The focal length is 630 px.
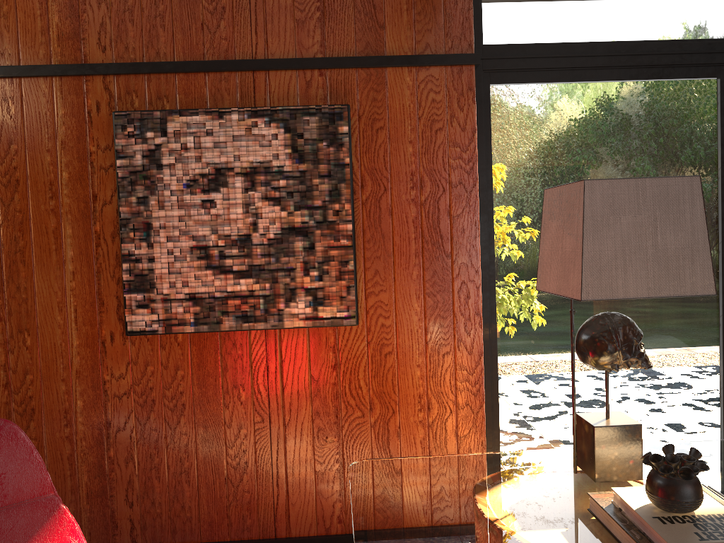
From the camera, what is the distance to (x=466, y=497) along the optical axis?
4.84 feet

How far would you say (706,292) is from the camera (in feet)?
4.68

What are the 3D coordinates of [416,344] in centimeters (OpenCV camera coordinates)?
(22, 30, 256)

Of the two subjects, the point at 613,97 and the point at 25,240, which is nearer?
the point at 25,240

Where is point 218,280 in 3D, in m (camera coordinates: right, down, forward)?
(-0.56, 0.03, 2.45)

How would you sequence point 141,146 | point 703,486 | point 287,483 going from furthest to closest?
point 287,483
point 141,146
point 703,486

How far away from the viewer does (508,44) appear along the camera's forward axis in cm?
258

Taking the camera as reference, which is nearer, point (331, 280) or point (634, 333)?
point (634, 333)

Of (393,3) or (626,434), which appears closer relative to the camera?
(626,434)

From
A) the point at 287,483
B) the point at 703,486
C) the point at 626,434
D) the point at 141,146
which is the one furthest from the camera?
the point at 287,483

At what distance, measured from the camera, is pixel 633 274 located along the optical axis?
142 centimetres

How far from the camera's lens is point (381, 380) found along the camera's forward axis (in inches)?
101

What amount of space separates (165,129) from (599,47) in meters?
1.79

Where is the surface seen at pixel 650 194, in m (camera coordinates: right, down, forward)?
(0.66, -0.18, 1.43)

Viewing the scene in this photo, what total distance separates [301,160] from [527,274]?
41.6 inches

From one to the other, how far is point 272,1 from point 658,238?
1.76m

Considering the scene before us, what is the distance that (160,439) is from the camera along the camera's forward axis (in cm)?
253

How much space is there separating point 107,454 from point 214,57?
164 cm

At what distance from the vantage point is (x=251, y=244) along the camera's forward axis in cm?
245

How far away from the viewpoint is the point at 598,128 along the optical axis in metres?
2.63

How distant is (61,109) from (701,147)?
2624 millimetres

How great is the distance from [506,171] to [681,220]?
1239 mm

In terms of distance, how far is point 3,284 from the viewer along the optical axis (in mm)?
2473
